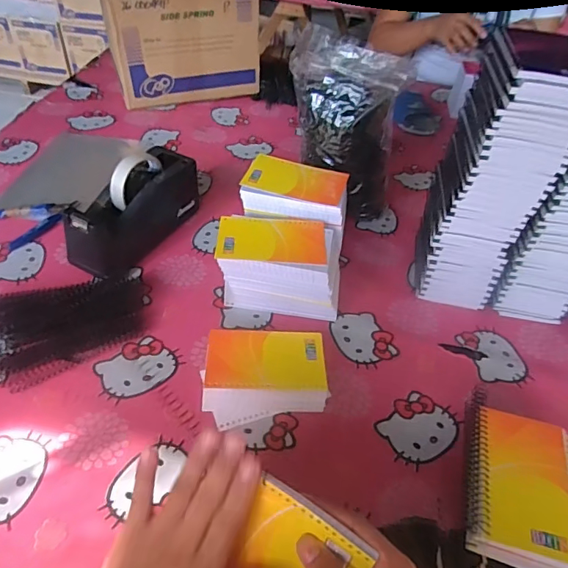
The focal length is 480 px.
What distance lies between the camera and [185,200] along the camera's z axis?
0.713 meters

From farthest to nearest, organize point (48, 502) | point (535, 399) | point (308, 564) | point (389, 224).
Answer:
point (389, 224) → point (535, 399) → point (48, 502) → point (308, 564)

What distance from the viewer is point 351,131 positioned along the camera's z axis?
632mm

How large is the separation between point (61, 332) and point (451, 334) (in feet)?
1.575

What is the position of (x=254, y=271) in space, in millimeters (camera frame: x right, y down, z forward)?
(-35, -14, 563)

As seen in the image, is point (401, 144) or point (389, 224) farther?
point (401, 144)

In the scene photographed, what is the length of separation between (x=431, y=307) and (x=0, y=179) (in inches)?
28.28

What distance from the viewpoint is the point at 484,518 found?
16.18 inches

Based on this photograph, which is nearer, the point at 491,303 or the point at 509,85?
the point at 509,85

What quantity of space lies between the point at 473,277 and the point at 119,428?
0.464 metres

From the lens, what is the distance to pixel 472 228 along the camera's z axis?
57.0 centimetres

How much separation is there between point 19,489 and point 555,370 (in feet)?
1.996

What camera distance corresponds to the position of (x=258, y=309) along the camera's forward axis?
24.45 inches

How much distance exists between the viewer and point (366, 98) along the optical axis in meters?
0.616

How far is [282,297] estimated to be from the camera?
0.599 m

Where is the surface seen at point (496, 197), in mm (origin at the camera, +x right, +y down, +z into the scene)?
(239, -98, 534)

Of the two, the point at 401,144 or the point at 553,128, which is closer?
the point at 553,128

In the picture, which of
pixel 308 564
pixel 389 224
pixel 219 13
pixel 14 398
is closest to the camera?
pixel 308 564

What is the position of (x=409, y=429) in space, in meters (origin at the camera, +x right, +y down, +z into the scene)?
(0.137, 0.158, 0.516)

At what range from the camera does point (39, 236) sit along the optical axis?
685mm

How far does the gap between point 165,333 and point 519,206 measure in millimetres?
439

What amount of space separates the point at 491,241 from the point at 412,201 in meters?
0.271

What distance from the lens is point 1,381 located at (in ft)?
1.689
